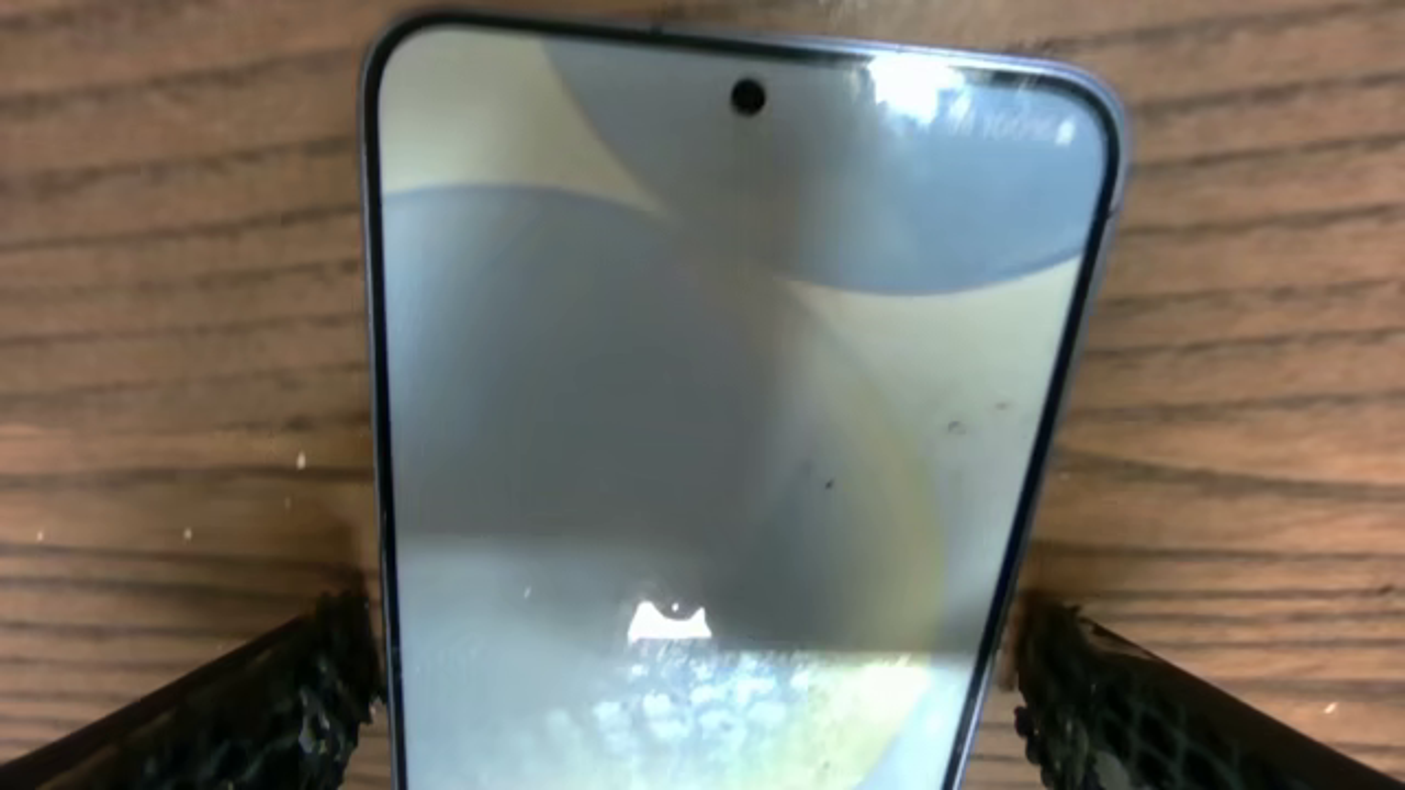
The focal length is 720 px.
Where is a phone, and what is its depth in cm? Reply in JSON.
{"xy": [734, 244], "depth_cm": 7.9}
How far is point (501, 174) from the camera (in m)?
0.08
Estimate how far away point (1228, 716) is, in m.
0.07
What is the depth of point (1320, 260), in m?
0.08
